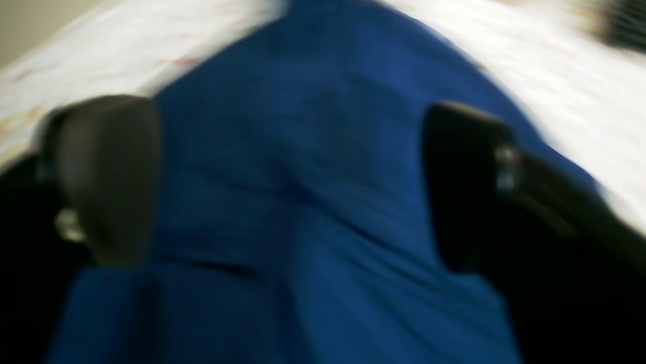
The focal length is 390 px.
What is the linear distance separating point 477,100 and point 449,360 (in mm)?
199

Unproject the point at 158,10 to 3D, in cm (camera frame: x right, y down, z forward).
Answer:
(-16.5, -17.2, 37.1)

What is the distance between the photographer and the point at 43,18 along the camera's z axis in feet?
1.19

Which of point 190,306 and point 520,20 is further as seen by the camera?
point 520,20

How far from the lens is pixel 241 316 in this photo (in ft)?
0.83

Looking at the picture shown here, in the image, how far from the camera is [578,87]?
0.34 meters

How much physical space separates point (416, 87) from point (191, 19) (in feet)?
0.73

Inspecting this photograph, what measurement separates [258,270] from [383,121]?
0.498 feet

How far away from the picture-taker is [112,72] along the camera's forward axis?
337mm

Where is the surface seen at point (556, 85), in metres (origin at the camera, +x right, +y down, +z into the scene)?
(0.192, -0.081, 0.342)

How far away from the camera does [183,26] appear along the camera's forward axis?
0.36 m

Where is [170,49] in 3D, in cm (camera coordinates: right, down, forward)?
(-14.3, -12.3, 35.0)

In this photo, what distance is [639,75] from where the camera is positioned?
0.35m

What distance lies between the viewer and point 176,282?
26.2 centimetres

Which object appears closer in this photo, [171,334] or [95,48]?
[171,334]

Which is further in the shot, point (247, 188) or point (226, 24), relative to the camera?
point (226, 24)

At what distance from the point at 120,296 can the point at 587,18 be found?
456 millimetres

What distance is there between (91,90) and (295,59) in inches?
7.23

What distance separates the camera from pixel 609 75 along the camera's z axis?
1.138ft

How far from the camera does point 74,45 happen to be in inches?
13.75

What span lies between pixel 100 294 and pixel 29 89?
20.9cm
